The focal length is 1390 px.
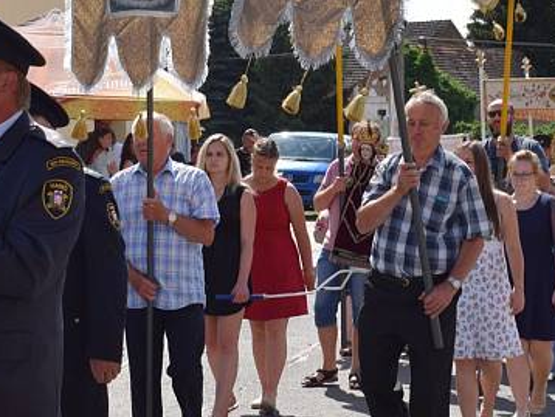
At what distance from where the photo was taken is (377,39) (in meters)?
7.03

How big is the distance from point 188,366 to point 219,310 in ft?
4.05

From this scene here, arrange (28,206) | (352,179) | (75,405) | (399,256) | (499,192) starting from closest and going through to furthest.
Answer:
(28,206) < (75,405) < (399,256) < (499,192) < (352,179)

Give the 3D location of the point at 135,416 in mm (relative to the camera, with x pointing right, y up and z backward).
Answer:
(-758, -1109, -7411)

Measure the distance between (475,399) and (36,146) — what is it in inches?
198

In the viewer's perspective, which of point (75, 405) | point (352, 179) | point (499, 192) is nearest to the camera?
point (75, 405)

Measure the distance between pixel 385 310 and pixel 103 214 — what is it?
184 cm

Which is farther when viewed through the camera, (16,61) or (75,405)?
(75,405)

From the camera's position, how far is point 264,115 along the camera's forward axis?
162ft

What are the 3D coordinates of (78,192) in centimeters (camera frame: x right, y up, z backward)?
(-58, 4, -399)

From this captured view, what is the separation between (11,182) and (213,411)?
16.5ft

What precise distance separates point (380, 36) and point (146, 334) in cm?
204

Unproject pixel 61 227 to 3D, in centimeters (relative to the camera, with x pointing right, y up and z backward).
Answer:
(-61, -5, -390)

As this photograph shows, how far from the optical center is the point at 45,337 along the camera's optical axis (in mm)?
4015

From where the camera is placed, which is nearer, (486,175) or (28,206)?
(28,206)

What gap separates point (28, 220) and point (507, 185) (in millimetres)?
7349

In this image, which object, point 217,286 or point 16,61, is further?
point 217,286

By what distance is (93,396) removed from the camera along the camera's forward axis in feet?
19.2

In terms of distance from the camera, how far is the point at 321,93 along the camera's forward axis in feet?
157

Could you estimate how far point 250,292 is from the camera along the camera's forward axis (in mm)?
9245

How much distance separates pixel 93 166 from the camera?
59.6 ft

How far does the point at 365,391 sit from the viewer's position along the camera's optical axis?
7.01 m

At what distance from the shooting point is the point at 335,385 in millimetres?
10650
